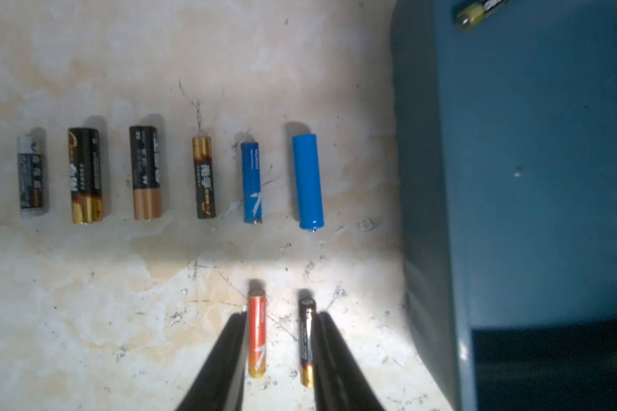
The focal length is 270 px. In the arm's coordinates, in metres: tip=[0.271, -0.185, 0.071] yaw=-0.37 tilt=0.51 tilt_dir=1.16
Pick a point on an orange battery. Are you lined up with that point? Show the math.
Orange battery: pixel (256, 332)
Going straight down, the gripper lands at: (284, 271)
Gap right in the image: about -0.015 m
Gap up in the image: about -0.030 m
Image right, in the arm's axes = (cos(yaw), sin(yaw)) = (cos(-0.37), sin(-0.37)) = (0.932, -0.362)
Image up, in the arm's axes = (-sin(yaw), cos(yaw)) = (0.362, 0.932)
Move = gap right * image right + gap up * image up = -0.015 * (0.932, -0.362) + (-0.030) * (0.362, 0.932) = (-0.025, -0.023) m
New position = tip + move = (0.271, -0.185) + (-0.025, -0.023) = (0.246, -0.208) m
Distance to move = sqrt((-0.025)^2 + (-0.023)^2) = 0.034 m
Lined up (within 0.02 m)? 0.034 >= 0.02, so no
